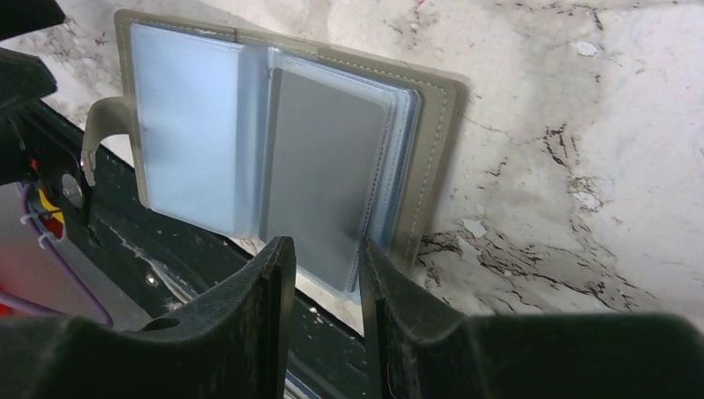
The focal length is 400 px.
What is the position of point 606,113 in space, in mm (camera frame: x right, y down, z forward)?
(73, -25, 116)

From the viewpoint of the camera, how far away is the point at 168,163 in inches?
7.70

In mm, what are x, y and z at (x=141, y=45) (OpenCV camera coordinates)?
(-91, -67, 171)

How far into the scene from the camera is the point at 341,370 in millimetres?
220

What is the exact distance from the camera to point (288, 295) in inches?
5.01

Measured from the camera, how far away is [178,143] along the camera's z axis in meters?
0.189

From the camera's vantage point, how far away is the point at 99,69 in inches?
9.93

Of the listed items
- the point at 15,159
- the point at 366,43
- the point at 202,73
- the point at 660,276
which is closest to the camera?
the point at 660,276

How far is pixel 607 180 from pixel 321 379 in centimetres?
18.2

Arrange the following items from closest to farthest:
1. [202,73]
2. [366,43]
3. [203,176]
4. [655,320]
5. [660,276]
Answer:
1. [655,320]
2. [660,276]
3. [366,43]
4. [202,73]
5. [203,176]

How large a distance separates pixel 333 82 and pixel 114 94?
0.594 ft

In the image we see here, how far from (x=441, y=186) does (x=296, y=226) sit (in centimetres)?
6.8

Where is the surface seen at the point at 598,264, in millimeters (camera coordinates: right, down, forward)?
(79, 21, 131)

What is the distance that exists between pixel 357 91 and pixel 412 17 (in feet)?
0.101

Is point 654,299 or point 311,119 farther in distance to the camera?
point 311,119

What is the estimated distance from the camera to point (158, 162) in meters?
0.197

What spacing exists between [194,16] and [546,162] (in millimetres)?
169

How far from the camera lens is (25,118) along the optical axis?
1.057 ft

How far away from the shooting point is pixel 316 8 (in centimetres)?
15.5

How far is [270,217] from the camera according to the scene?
19.0 centimetres

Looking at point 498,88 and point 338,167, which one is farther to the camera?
point 338,167

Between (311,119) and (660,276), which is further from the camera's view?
(311,119)

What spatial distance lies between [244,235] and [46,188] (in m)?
0.259
